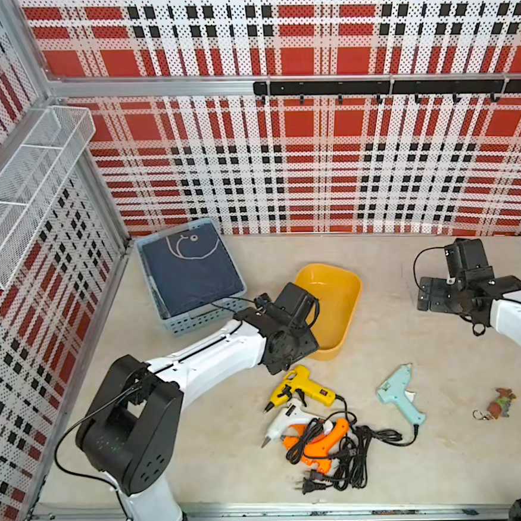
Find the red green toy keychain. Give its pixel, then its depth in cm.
(499, 407), 90.4 cm
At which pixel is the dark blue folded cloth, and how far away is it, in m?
(189, 269), 1.082 m
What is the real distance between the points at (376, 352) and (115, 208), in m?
0.80
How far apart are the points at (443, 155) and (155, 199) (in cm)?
76.8
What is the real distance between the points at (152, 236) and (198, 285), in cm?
21.4
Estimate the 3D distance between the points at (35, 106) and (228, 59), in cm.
40.8
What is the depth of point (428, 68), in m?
0.91
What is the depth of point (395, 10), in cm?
82.2
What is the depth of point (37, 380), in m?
0.90
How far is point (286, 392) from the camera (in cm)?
91.1
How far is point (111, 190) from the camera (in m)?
1.15
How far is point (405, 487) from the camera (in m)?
0.83
